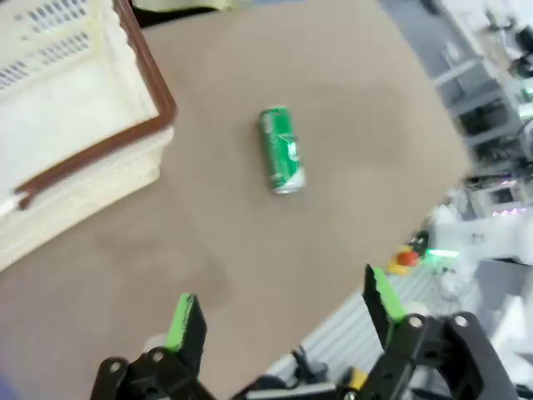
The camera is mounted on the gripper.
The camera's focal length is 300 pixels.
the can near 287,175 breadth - 50 mm
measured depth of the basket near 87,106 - 388 mm
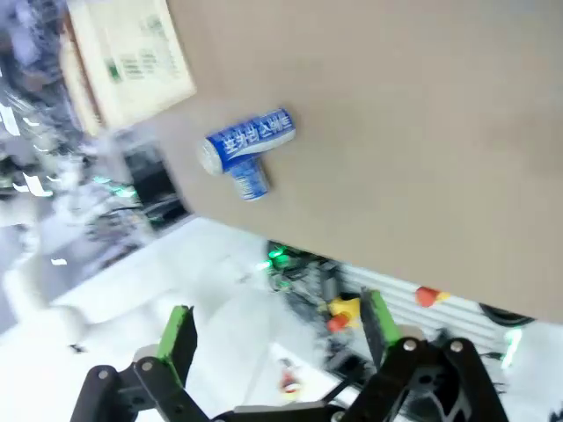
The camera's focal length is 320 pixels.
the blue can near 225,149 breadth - 45 mm
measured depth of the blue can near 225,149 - 382 mm
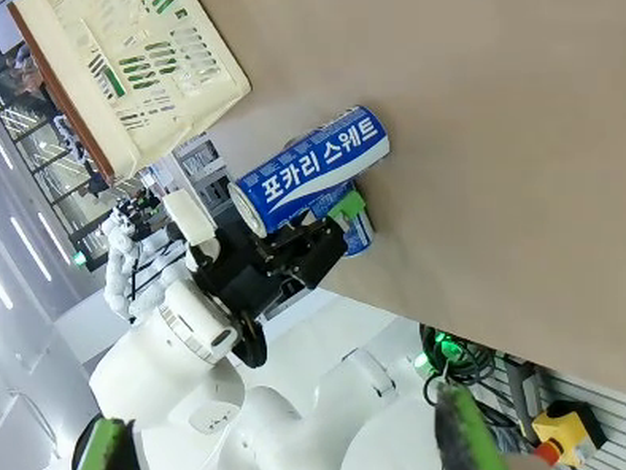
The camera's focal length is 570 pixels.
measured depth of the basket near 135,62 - 633 mm
